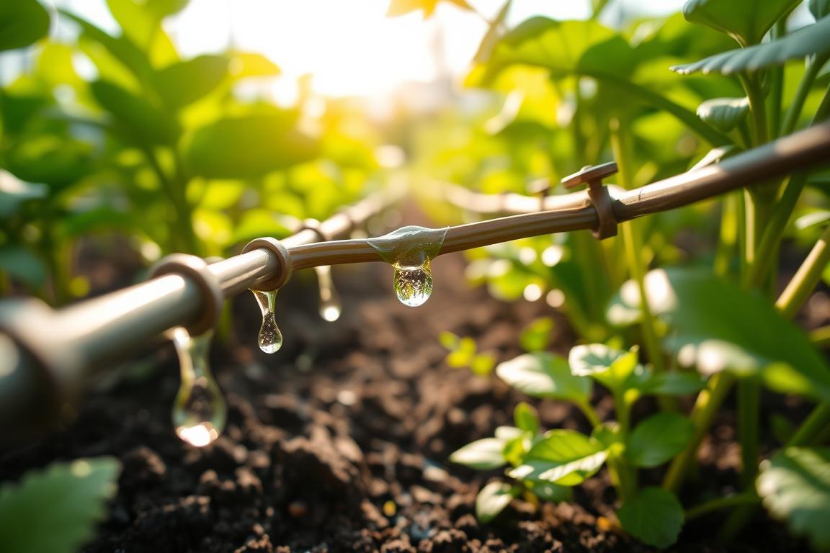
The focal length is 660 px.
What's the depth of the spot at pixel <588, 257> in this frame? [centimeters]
Somewhere near 32.3 cm.
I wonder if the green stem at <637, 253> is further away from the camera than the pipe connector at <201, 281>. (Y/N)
Y.
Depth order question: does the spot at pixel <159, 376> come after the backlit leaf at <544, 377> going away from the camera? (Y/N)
Y.
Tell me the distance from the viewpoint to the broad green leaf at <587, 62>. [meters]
About 0.235 m.
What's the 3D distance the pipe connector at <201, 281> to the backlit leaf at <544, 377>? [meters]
0.126 m
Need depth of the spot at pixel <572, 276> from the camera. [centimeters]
Close to 32.7 cm.
